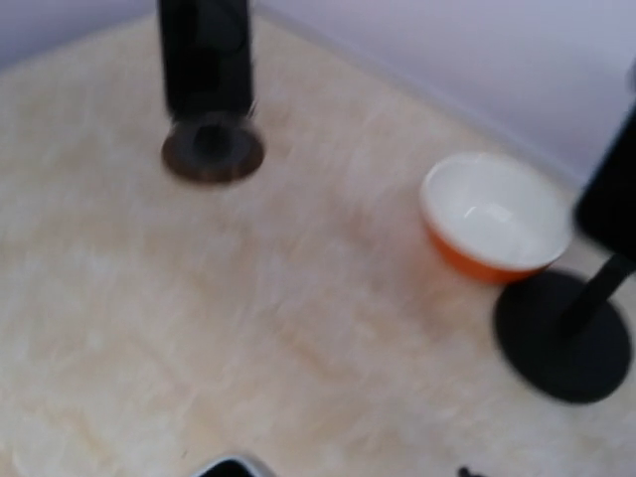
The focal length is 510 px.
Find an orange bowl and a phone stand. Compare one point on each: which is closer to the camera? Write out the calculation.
Orange bowl: at (498, 221), depth ≈ 40.3 cm
Phone stand: at (215, 148), depth ≈ 44.7 cm
Compare the depths: 40.3 < 44.7
Closer: orange bowl
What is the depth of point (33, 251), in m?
0.365
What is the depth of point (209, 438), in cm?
28.8
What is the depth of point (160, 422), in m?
0.291
